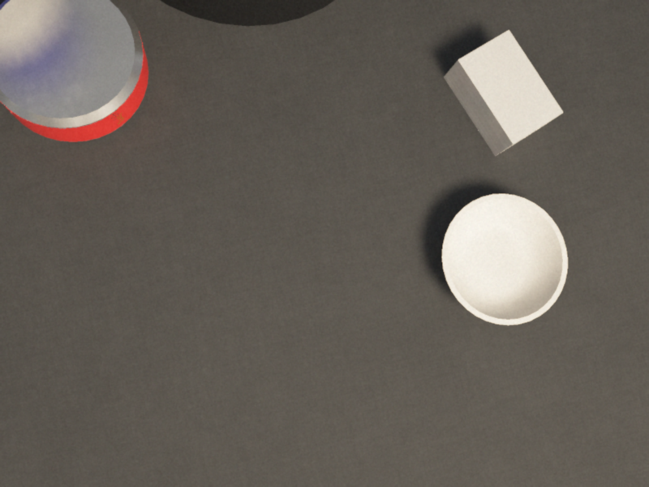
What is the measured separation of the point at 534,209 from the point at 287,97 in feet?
0.541

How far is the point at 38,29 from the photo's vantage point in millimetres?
368

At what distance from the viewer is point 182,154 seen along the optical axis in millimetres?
405

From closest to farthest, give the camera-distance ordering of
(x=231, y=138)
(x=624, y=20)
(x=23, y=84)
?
(x=23, y=84), (x=231, y=138), (x=624, y=20)

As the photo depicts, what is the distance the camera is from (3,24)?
365 mm

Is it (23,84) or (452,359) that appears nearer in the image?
(23,84)

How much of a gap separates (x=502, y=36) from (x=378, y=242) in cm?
14.7

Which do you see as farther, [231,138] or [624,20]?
[624,20]

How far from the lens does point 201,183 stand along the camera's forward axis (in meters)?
0.404

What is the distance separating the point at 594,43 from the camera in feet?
1.495

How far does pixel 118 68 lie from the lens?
0.371 metres

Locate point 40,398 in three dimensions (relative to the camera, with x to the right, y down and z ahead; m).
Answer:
(-0.157, 0.086, 0.375)

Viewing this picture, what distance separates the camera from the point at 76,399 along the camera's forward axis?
378 mm

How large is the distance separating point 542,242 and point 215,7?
242 mm

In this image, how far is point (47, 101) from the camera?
14.29 inches

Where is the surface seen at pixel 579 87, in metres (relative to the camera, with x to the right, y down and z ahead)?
(0.169, -0.103, 0.450)

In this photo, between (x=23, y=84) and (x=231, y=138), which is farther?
(x=231, y=138)

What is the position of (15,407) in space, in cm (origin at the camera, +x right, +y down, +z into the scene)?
(-16.9, 9.0, 37.3)

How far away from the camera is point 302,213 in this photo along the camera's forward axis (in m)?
0.411

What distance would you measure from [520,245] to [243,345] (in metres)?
0.181

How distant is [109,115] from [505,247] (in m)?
0.247

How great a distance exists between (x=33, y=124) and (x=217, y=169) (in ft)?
0.338

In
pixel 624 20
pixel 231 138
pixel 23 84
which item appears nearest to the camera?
pixel 23 84
